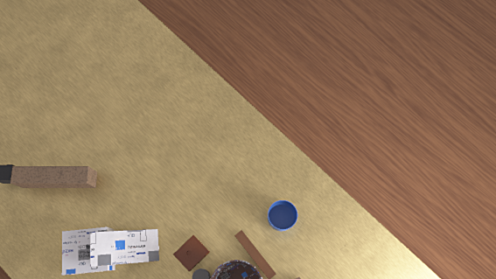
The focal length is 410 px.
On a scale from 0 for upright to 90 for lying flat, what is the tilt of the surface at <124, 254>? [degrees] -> 62 deg.
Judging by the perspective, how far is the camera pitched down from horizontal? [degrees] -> 72 deg.
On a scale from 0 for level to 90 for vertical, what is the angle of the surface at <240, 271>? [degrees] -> 0 deg.
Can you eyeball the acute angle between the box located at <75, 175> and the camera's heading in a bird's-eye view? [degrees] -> 88 deg.
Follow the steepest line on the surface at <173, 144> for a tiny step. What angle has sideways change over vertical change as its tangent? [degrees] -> 90 deg.
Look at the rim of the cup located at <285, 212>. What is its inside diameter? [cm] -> 6.2 cm.
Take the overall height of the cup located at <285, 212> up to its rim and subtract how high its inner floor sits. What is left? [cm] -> 4.7 cm.
